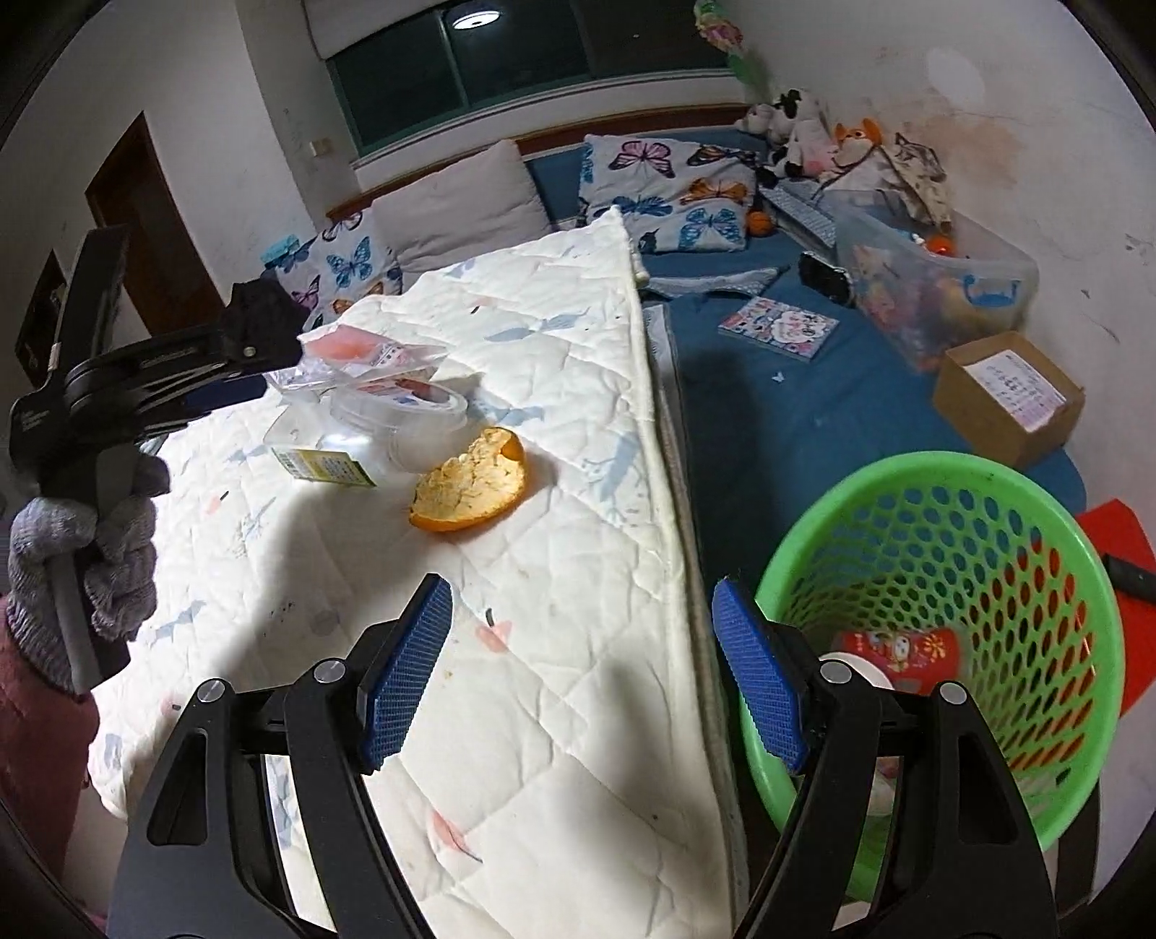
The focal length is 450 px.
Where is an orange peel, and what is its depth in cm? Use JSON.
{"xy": [470, 492], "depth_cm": 23.7}
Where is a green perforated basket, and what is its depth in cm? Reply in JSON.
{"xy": [940, 505], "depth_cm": 23.4}
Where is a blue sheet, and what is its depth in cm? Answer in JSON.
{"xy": [758, 404], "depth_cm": 67.6}
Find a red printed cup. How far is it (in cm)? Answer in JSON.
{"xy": [904, 649], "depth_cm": 24.8}
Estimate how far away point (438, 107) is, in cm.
168.1
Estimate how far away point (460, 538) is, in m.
0.228
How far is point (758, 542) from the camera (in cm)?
51.7
